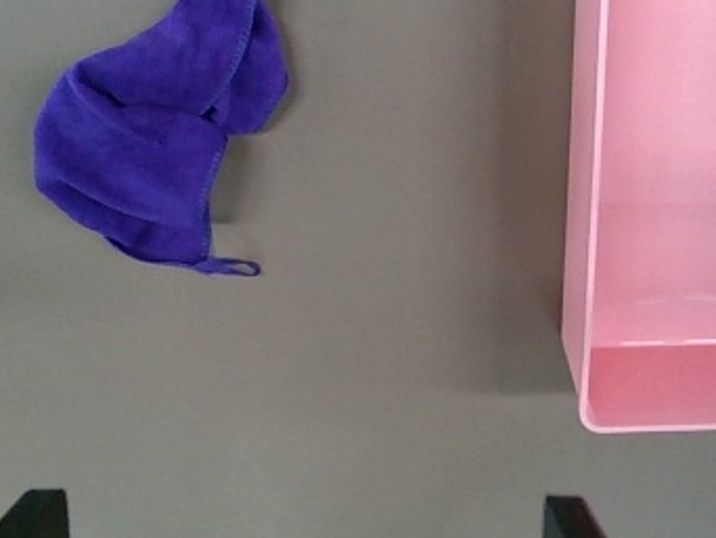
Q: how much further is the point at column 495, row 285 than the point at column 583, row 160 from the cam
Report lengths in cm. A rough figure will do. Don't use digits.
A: Nine centimetres.
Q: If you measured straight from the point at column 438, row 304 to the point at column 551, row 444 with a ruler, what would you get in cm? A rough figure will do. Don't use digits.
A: Fifteen centimetres.
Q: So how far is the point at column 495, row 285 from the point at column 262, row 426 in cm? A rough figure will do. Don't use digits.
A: Twenty-one centimetres.
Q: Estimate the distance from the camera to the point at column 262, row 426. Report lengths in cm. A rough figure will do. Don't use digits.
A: Sixty-four centimetres.
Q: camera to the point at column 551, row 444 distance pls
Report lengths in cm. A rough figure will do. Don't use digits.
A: Sixty-four centimetres.
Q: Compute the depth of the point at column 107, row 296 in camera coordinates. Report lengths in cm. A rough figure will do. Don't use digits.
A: Sixty centimetres.
